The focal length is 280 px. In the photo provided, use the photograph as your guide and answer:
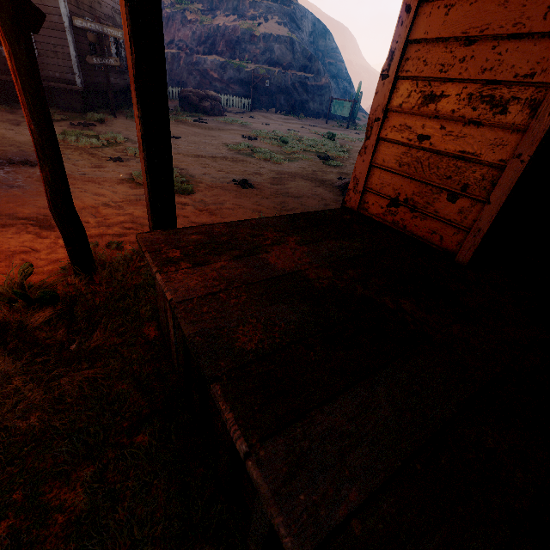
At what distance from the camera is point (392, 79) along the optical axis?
83.7 inches

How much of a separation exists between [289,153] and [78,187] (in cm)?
785

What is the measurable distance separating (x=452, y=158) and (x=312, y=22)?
53.7 m

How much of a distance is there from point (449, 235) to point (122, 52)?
61.0 feet

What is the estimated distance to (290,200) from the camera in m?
5.88

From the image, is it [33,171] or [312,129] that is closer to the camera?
[33,171]

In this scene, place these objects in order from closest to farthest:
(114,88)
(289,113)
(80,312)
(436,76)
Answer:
(436,76)
(80,312)
(114,88)
(289,113)

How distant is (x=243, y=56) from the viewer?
2802cm

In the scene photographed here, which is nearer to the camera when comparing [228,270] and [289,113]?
[228,270]

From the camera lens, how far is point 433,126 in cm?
199

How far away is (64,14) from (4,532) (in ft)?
49.2

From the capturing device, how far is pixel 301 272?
1.58 meters

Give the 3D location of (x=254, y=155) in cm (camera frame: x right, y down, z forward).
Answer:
(-69, -412, 945)

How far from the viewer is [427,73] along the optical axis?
1.94m

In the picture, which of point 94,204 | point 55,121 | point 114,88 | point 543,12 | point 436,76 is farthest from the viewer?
point 114,88

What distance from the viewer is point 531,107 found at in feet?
5.08

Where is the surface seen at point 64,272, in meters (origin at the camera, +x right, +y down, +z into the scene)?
(-2.19, -0.02, 2.87)

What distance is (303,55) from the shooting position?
2991 centimetres

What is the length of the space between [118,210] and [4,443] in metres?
3.61

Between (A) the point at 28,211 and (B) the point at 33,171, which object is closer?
(A) the point at 28,211

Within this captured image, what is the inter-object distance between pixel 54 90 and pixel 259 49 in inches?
951

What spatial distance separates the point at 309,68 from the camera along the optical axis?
30.0 meters

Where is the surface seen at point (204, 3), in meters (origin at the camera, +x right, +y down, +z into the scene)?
(-8.37, -32.52, 32.88)
